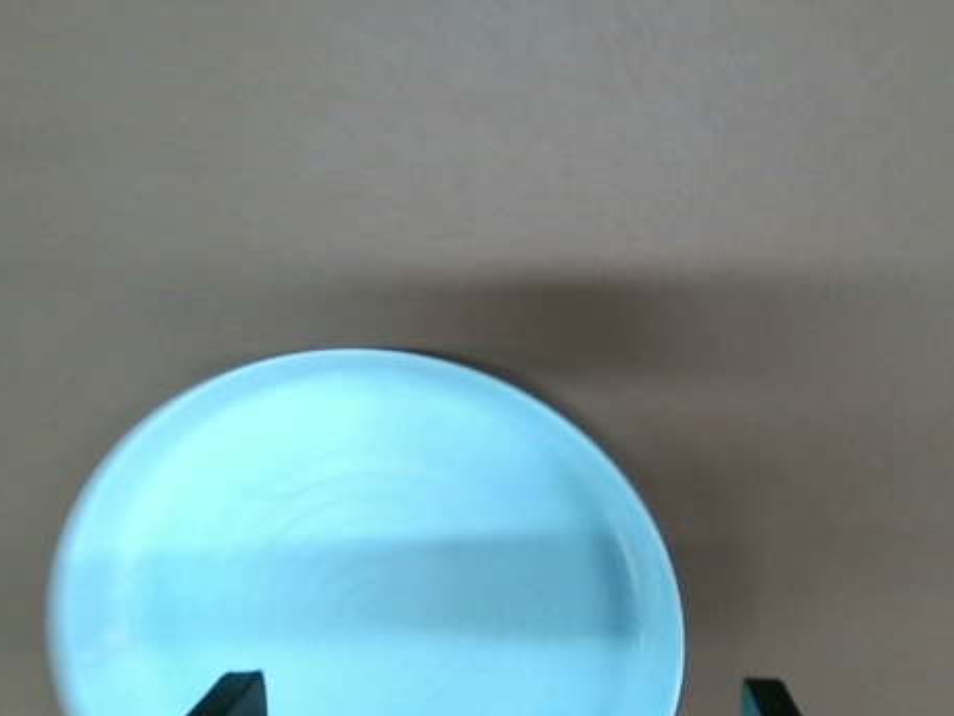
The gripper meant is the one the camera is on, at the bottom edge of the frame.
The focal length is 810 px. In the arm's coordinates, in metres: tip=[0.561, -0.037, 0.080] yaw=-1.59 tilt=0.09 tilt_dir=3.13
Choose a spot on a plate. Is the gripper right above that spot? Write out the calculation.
Plate: pixel (376, 527)
Where the gripper would land: (526, 546)
Error right in the image ~ -0.044 m
Error up in the image ~ 0.006 m
Image right, in the arm's axes = (cos(yaw), sin(yaw)) = (cos(-1.59), sin(-1.59)) = (-0.019, -1.000)
Image up, in the arm's axes = (-sin(yaw), cos(yaw)) = (1.000, -0.019)
Move = error right * image right + error up * image up = -0.044 * (-0.019, -1.000) + 0.006 * (1.000, -0.019) = (0.007, 0.044) m
Target = tip + move = (0.561, -0.037) + (0.007, 0.044) = (0.568, 0.007) m
Length of the move = sqrt(0.007**2 + 0.044**2) = 0.045 m
Lined up (within 0.02 m)? 0.045 >= 0.02, so no
